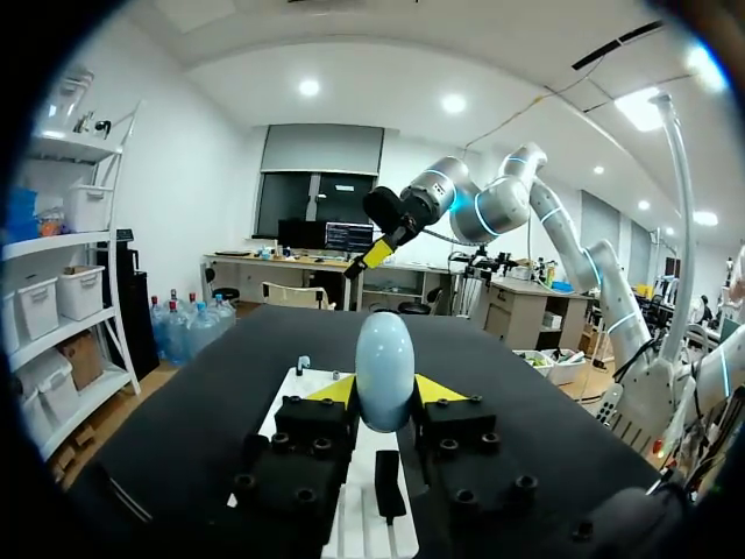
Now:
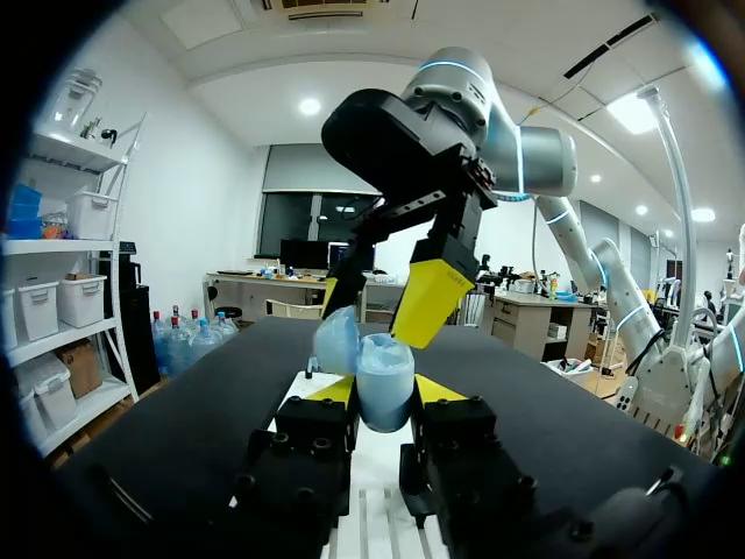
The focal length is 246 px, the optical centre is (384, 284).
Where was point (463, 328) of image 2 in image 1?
[457, 321]
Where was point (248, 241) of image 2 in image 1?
[246, 221]
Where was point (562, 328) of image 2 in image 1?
[557, 318]
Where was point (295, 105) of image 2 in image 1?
[294, 86]
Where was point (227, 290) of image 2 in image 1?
[225, 271]
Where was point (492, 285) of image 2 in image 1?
[489, 271]
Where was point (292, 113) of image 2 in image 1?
[292, 94]
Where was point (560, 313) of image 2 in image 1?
[556, 303]
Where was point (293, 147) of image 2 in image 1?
[293, 127]
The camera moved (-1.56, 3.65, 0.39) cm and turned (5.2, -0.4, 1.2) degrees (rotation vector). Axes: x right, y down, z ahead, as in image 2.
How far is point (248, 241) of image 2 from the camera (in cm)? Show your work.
Match in image 1: (246, 221)
Lens distortion: too large to triangulate
Estimated depth ≈ 284.3 cm
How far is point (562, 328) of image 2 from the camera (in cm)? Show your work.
Match in image 1: (557, 318)
Lens distortion: too large to triangulate
Estimated depth ≈ 169.8 cm
